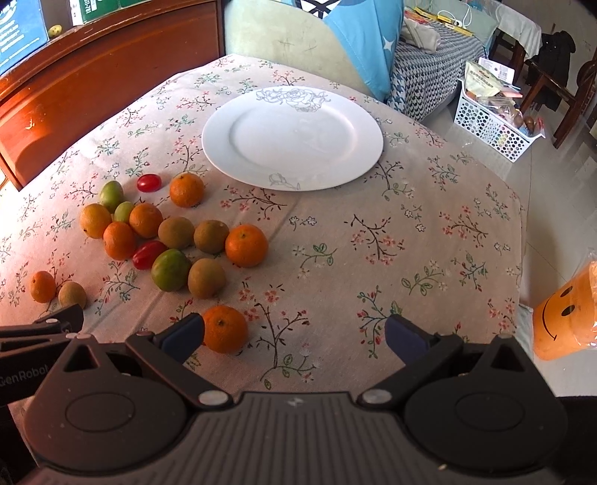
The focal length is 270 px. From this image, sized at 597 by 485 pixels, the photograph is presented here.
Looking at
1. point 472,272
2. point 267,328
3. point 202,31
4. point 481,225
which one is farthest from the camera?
point 202,31

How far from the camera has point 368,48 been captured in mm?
300

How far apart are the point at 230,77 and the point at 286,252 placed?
339mm

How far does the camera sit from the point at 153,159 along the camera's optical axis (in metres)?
0.28

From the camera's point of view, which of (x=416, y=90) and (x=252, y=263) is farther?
(x=416, y=90)

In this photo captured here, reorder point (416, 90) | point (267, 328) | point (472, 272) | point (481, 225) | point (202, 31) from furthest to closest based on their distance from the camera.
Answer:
point (416, 90) > point (202, 31) > point (481, 225) > point (472, 272) > point (267, 328)

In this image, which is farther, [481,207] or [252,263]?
[481,207]

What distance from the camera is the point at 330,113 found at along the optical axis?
1.063ft

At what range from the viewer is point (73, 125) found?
11.47 inches

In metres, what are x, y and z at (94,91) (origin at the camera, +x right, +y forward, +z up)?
(-0.303, 0.287, 0.241)

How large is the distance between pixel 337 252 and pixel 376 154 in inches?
4.83

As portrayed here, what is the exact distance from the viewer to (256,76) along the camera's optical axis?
38.2 cm

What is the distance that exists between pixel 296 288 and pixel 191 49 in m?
0.47

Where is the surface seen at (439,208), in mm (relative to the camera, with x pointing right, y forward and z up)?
(152, 261, 44)

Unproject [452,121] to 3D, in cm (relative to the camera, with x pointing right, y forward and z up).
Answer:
(71.6, 101.3, 58.6)

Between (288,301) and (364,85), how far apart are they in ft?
1.12

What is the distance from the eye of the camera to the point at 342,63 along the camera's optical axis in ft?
1.13

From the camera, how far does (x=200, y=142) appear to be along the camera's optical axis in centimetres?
29.6

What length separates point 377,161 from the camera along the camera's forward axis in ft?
0.87

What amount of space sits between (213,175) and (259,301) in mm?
143

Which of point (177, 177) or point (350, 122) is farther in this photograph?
point (350, 122)

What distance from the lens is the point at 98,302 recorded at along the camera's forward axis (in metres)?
0.19

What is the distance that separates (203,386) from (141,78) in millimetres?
484
